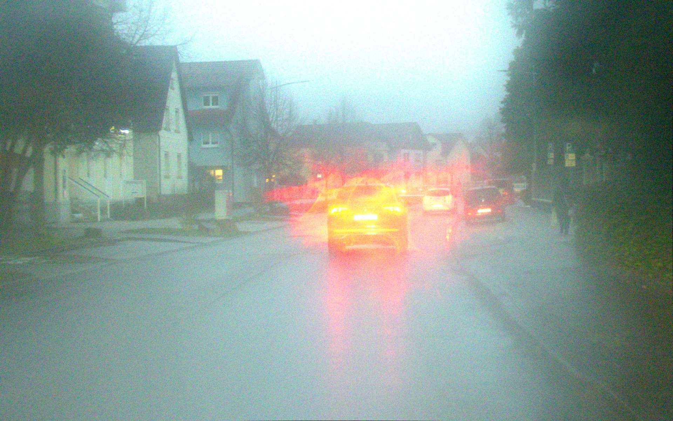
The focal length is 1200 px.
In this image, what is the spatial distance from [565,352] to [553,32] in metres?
8.97

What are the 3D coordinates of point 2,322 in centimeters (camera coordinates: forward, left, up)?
(1386, 382, -134)

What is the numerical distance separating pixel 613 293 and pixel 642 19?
136 inches

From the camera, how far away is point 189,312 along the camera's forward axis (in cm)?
1456

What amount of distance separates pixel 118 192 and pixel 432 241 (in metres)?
36.6

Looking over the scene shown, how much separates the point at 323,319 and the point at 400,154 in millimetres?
56241

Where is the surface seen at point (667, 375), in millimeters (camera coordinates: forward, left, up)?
(9226, -2561, -1293)

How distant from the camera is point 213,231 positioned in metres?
43.0

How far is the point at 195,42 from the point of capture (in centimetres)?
3277

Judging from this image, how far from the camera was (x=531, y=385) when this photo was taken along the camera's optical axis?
9.05 metres

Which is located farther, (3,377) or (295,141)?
(295,141)

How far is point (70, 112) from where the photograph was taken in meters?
32.2

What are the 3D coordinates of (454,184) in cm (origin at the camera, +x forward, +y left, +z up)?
(6384, -641, 117)

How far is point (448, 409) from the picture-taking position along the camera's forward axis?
321 inches

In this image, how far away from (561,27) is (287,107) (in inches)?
2050

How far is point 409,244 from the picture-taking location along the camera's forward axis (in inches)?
1042

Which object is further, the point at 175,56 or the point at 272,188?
the point at 272,188

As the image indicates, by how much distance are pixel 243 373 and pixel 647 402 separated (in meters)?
3.41

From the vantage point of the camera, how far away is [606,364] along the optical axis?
397 inches

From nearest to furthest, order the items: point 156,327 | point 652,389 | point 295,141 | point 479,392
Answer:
1. point 652,389
2. point 479,392
3. point 156,327
4. point 295,141

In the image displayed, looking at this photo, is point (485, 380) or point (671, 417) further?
point (485, 380)

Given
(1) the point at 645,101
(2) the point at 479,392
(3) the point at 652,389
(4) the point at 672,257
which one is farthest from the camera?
(4) the point at 672,257

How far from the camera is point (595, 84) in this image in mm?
18078
